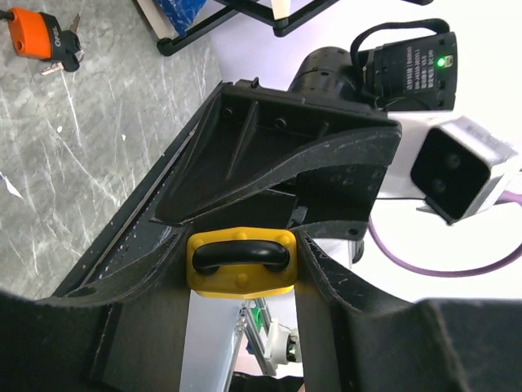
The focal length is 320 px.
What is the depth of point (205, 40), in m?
0.730
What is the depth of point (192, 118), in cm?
66.7
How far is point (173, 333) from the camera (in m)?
0.100
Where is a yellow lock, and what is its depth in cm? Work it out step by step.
Position in the image: (249, 281)
Edges: (242, 227), (242, 298)
Size in pixels = 298 - 227 = 71 px
Actual size ≈ 2.8 cm
Depth = focal length * actual size / size in pixels = 320 * 2.8 / 71 = 12.6 cm
